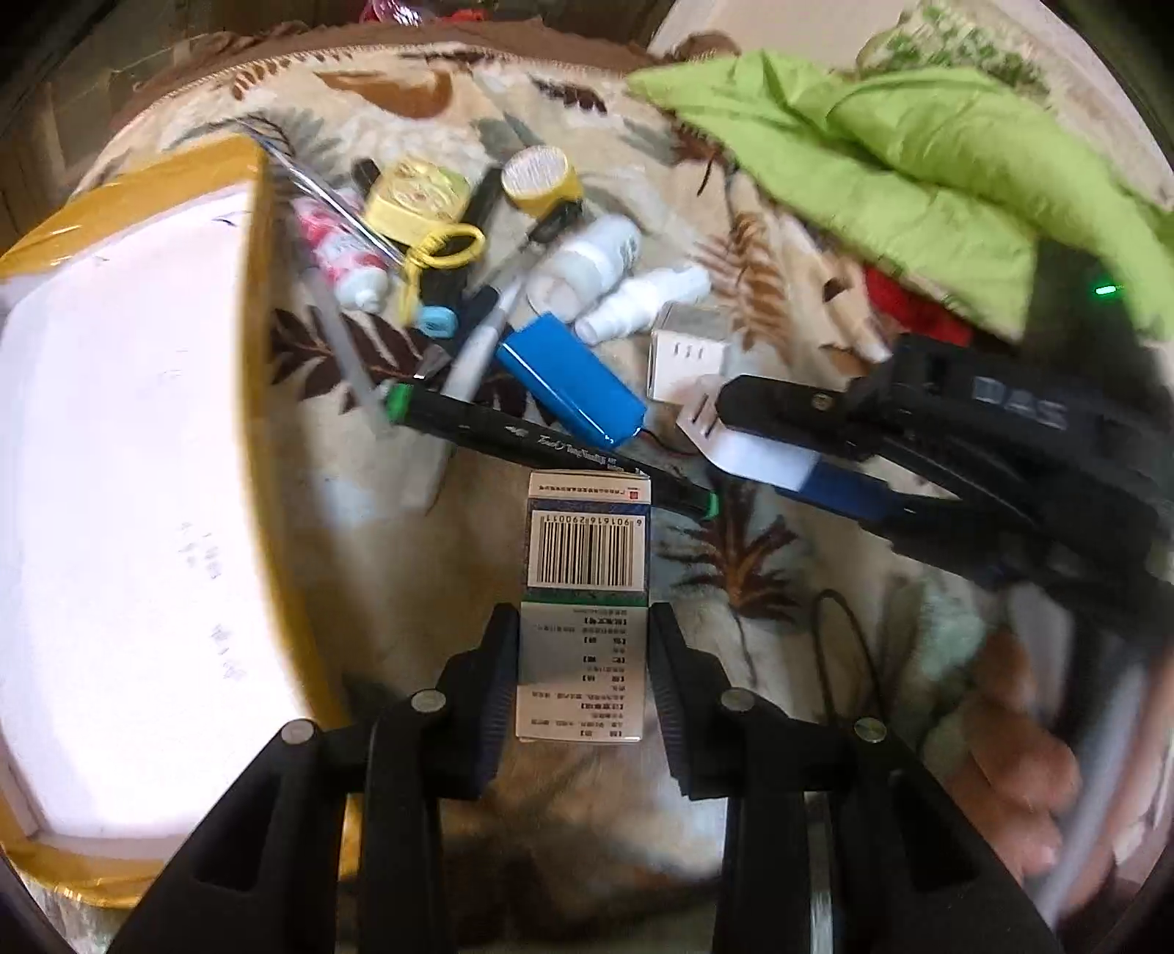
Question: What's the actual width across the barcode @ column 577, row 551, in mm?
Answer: Roughly 20 mm.

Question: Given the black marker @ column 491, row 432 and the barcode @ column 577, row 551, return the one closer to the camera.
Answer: Closer: the barcode

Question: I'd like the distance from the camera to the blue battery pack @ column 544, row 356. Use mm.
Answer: Depth: 179 mm.

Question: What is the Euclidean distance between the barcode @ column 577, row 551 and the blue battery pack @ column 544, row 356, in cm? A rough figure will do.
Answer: Close to 9 cm.

